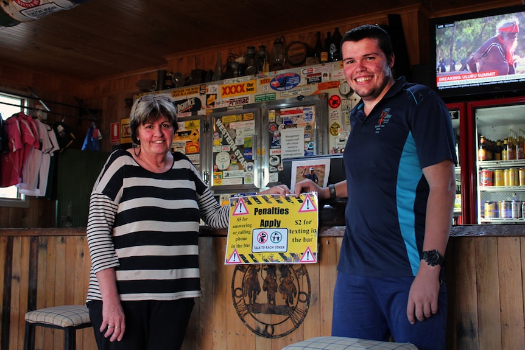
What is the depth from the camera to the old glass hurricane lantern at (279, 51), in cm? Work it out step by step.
Edge pixels: (278, 36), (278, 70)
True size across the view ≈ 35.8 cm
Size in pixels = 70 - 36 = 34 px
Focal length ≈ 520 px
Distance from the camera = focal length · true size / size in pixels = 520 · 35.8 / 34 = 547.5 cm
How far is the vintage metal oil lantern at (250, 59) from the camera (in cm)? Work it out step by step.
Edge pixels: (251, 46), (251, 75)
True size across the view ≈ 32.0 cm
Size in pixels = 75 - 46 = 29 px
Distance from the camera = focal length · true size / size in pixels = 520 · 32.0 / 29 = 573.8 cm
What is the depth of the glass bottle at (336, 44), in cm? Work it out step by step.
Edge pixels: (336, 26), (334, 61)
True size across the view ≈ 34.5 cm
Size in pixels = √((336 - 334)² + (61 - 26)²) = 35 px
Distance from the camera = focal length · true size / size in pixels = 520 · 34.5 / 35 = 512.6 cm
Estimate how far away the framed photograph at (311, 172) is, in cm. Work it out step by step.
Edge pixels: (291, 174), (329, 174)
True size across the view ≈ 18.4 cm
Size in pixels = 329 - 291 = 38 px
Distance from the camera = focal length · true size / size in pixels = 520 · 18.4 / 38 = 251.8 cm
